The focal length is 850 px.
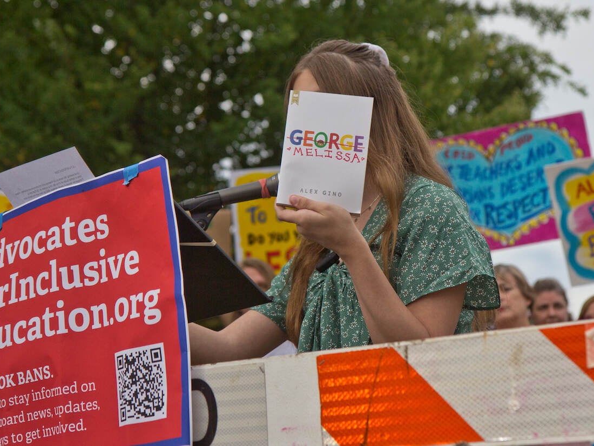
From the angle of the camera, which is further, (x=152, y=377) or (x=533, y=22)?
(x=533, y=22)

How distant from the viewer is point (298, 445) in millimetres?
1497

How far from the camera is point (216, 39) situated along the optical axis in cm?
1197

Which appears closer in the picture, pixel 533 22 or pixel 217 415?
pixel 217 415

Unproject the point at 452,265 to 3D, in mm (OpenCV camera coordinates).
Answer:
(336, 91, 1824)

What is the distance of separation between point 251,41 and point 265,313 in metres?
10.1

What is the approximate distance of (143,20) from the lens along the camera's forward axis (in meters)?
11.5

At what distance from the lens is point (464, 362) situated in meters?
1.41

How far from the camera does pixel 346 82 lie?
6.83 feet

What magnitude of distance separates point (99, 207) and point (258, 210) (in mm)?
5799

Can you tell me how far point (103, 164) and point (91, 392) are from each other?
988 centimetres

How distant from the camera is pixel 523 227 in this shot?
7201 mm

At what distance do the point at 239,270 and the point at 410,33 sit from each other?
39.7ft

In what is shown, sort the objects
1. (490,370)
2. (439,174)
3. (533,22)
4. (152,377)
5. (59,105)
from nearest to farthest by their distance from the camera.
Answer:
(490,370) < (152,377) < (439,174) < (59,105) < (533,22)

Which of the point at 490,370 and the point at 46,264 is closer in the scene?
the point at 490,370

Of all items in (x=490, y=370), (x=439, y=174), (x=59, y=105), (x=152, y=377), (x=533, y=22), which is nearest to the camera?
(x=490, y=370)

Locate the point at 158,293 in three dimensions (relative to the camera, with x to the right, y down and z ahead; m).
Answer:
(-0.27, 0.14, 1.70)

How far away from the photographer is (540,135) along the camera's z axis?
7.57 meters

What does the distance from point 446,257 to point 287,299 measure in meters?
0.58

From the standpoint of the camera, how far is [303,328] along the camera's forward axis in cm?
203

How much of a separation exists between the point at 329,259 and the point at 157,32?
10051 mm

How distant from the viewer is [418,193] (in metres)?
1.97

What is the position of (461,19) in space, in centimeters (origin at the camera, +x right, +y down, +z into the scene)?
(282, -347, 1443)
